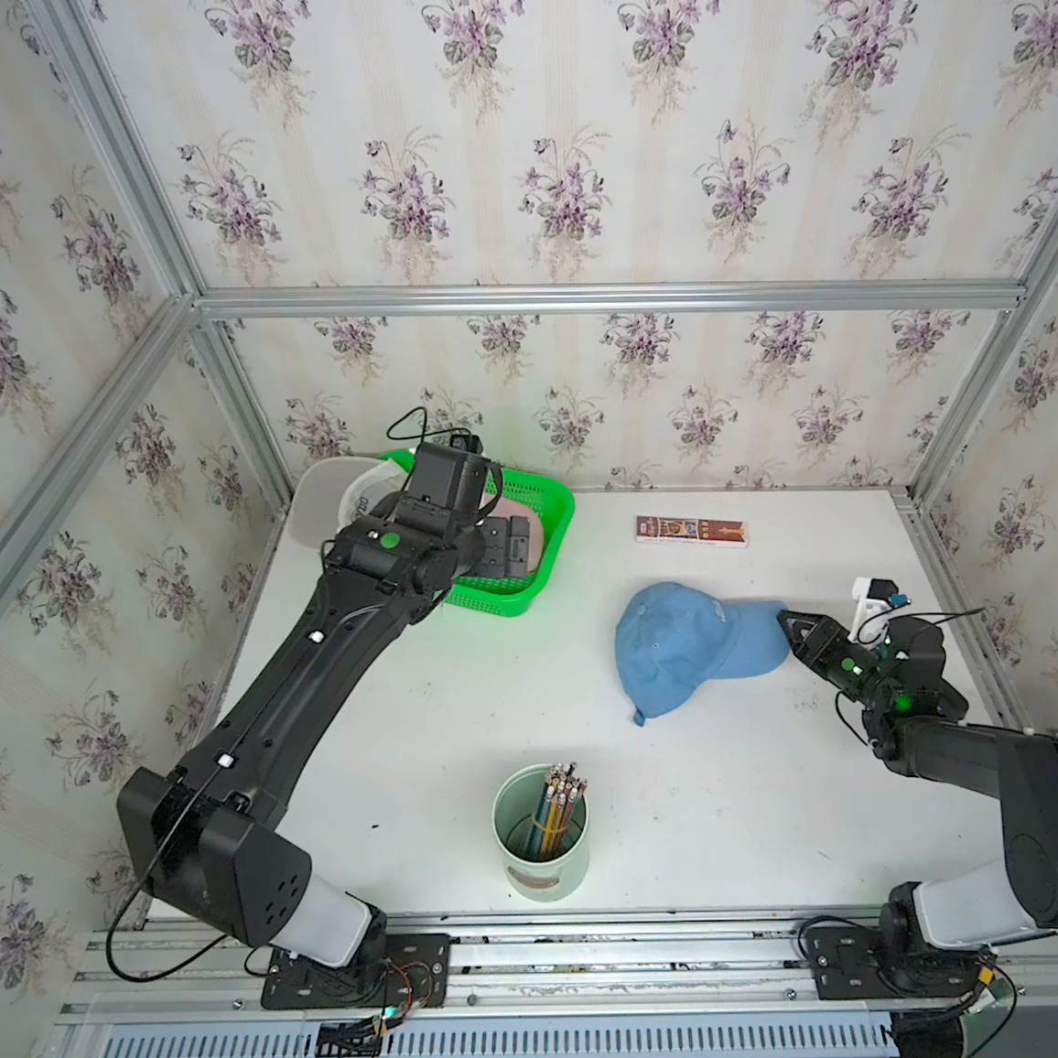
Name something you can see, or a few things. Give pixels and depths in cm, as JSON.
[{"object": "coloured pencils bundle", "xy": [565, 786], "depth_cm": 69.9}, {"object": "green pencil cup", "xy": [549, 880], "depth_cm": 72.6}]
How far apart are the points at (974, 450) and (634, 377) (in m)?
0.598
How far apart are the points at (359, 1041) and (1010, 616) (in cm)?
106.4
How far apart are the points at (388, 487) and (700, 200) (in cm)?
64.9
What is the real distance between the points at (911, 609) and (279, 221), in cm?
96.1
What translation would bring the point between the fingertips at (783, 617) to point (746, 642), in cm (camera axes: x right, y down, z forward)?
-5.2, 3.4, -0.1
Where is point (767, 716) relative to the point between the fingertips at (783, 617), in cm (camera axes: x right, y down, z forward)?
-2.2, 13.6, 0.1
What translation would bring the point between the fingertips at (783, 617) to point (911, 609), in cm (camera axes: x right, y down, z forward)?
12.3, -2.0, -10.4
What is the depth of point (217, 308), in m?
0.955
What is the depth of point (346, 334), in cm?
103.3
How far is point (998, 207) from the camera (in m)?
0.901
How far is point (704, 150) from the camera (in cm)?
85.3
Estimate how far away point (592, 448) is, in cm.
120.1
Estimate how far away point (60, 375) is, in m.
0.741
